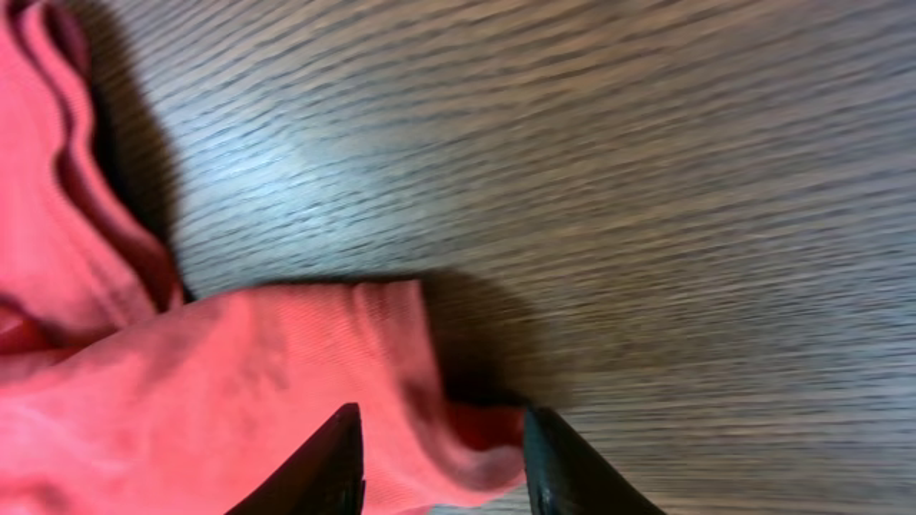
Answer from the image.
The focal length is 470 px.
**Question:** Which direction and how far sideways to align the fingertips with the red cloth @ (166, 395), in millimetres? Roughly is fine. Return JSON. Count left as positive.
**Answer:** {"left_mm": 88}

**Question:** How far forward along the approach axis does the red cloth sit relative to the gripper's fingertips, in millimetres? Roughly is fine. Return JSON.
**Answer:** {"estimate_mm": 38}

